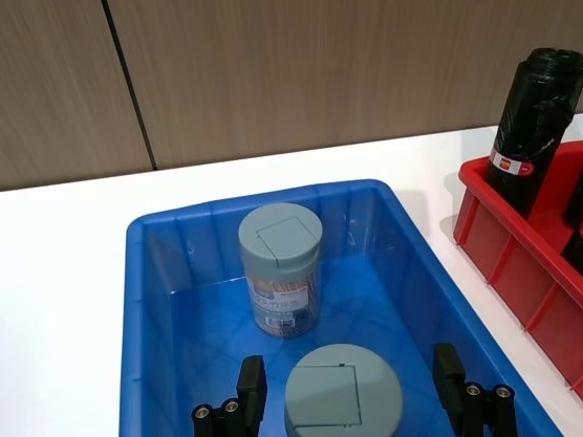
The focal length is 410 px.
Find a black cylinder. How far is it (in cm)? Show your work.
Pixel: (547, 82)
Endpoints: (502, 118), (560, 137)
Span in pixels = sqrt((560 - 502)^2 + (137 - 118)^2) = 61 px
Real span ≈ 3.9 cm
Distance = focal length * real span / span in pixels = 410 * 3.9 / 61 = 26.2 cm
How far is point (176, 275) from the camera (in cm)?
28.8
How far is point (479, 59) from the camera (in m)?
0.465
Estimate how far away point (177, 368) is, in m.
0.256
